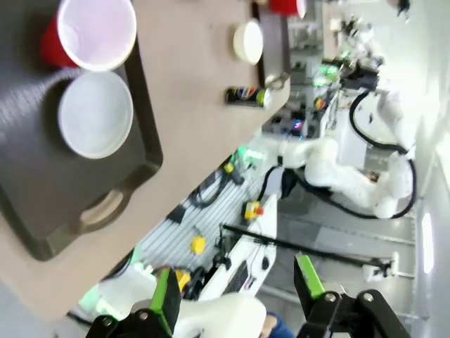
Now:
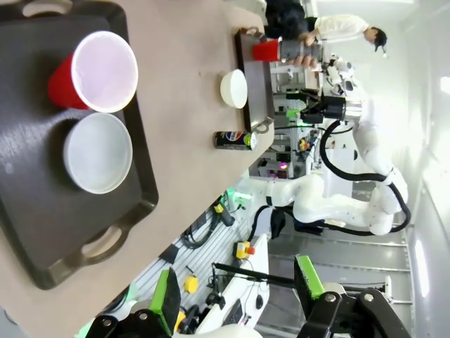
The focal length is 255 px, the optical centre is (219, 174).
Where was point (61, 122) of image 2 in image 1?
[56, 84]
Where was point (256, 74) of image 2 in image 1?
[273, 29]
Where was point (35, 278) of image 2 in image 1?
[33, 250]
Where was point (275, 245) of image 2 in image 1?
[285, 204]
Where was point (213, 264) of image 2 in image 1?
[221, 225]
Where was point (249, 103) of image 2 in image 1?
[264, 57]
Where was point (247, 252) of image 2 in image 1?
[255, 212]
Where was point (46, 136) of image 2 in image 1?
[40, 99]
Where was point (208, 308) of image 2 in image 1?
[215, 268]
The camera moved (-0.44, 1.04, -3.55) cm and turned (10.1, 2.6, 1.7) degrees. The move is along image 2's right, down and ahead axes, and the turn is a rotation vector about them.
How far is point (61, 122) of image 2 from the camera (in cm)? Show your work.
Match in image 1: (56, 84)
Lens distortion: too large to triangulate
Estimated depth ≈ 32.1 cm
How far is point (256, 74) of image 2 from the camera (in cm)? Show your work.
Match in image 1: (273, 29)
Lens distortion: too large to triangulate
Estimated depth ≈ 91.7 cm
